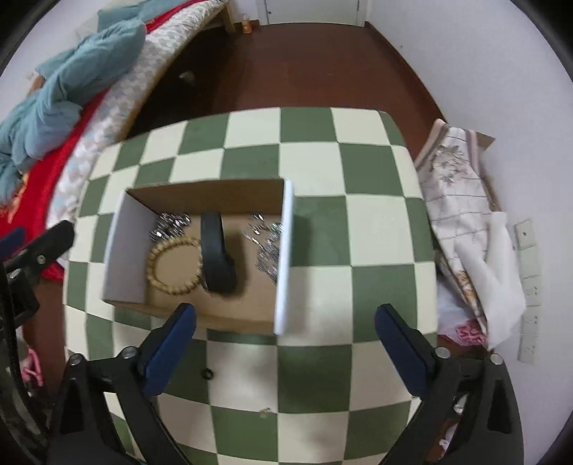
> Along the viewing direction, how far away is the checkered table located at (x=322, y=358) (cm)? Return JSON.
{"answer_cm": 19.8}
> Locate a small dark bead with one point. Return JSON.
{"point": [207, 374]}
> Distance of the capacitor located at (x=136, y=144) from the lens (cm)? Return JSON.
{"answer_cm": null}
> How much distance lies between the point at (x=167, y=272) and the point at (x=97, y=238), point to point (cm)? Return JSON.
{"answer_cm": 16.4}
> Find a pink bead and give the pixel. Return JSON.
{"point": null}
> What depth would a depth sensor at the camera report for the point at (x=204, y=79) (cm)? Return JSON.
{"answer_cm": 99.6}
